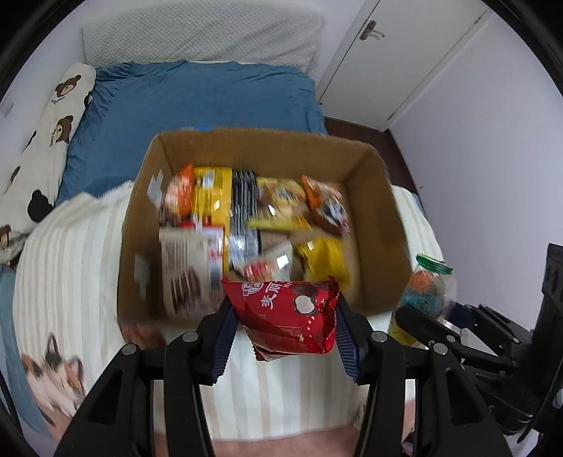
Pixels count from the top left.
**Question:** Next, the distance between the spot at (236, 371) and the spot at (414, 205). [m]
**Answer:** Around 0.474 meters

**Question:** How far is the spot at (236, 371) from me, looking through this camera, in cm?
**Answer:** Around 25.2 centimeters

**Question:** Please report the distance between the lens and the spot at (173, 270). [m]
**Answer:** Around 0.234 meters

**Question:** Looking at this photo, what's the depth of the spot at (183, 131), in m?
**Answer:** Around 0.248 meters

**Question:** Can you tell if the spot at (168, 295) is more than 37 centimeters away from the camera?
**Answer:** No

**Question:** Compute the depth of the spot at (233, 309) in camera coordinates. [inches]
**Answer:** Around 3.8 inches

